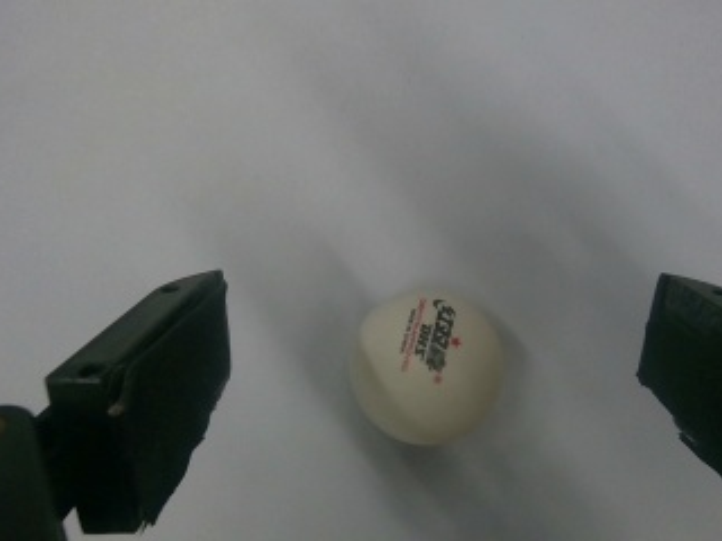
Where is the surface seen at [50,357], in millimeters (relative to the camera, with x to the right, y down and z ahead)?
(-95, 27, 155)

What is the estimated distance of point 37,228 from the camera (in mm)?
162

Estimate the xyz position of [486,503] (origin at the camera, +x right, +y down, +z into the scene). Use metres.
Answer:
(0.037, 0.069, 0.142)

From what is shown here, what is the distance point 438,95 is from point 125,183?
0.352ft

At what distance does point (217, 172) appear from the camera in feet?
0.533

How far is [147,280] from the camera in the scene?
15.8cm

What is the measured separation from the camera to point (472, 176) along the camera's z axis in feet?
0.518

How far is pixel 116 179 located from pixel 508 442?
0.150 meters

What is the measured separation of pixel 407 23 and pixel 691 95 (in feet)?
0.325

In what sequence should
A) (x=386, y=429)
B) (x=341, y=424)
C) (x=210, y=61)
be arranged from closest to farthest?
1. (x=386, y=429)
2. (x=341, y=424)
3. (x=210, y=61)

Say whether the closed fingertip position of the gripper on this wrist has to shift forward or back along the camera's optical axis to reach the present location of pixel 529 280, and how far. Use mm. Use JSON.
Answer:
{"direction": "forward", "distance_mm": 40}

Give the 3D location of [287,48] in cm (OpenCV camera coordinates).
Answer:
(-2.5, -7.6, 16.9)

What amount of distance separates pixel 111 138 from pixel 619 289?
172 millimetres

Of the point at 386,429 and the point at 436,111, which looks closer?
the point at 386,429

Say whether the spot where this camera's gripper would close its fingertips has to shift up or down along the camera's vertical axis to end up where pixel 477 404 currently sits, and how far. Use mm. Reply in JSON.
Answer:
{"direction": "down", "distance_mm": 25}

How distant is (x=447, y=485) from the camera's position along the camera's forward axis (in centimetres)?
14.4

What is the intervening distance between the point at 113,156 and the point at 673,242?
0.184 meters

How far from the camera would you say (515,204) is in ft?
0.511

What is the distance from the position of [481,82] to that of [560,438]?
0.384 ft

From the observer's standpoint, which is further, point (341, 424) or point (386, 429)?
point (341, 424)

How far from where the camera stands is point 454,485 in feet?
0.471

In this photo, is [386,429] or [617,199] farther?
[617,199]

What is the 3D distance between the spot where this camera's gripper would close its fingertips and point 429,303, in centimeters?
0.7

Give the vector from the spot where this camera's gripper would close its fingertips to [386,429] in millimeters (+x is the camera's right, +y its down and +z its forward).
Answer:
(-8, 33, 8)

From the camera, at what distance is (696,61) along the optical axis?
160 mm

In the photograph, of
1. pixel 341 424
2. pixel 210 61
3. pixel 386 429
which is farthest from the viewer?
pixel 210 61

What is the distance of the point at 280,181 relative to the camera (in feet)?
0.528
